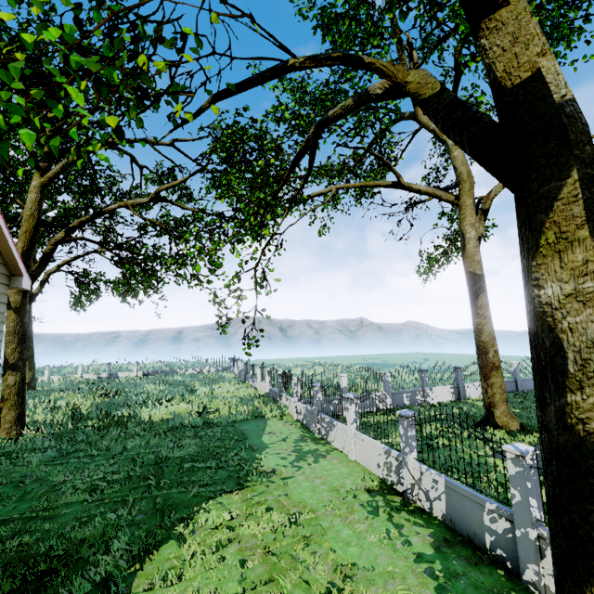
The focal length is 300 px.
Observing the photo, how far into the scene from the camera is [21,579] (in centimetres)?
567

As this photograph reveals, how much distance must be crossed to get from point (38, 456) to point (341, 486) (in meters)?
12.3

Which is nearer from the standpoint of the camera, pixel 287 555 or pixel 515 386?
pixel 287 555

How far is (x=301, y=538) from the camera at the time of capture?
22.1ft

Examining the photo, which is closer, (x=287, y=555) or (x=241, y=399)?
(x=287, y=555)

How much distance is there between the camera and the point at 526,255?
2.63 meters

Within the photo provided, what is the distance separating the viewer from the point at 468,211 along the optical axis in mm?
15984

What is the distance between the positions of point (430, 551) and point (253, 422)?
11599mm

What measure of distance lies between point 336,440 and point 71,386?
31.5 meters

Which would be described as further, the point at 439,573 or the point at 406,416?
the point at 406,416

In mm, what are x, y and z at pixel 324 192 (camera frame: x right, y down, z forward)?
(2060, -7855, 22344)

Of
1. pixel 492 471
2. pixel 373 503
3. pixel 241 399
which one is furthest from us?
pixel 241 399

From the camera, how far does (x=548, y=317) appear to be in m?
2.39

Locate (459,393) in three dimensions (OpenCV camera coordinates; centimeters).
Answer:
(1189, 701, 2167)

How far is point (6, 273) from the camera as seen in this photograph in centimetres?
797

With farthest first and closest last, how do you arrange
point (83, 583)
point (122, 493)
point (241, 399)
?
point (241, 399) > point (122, 493) > point (83, 583)

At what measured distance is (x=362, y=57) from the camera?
405cm

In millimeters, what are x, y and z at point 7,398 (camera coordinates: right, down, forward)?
(-13651, 4799, 14023)

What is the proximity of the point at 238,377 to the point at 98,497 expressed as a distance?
88.4 ft

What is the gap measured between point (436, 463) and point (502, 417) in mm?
6394

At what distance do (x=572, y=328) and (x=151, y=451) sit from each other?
14506 mm

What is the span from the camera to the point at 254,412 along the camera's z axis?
698 inches

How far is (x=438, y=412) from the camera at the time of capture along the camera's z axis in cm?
1814
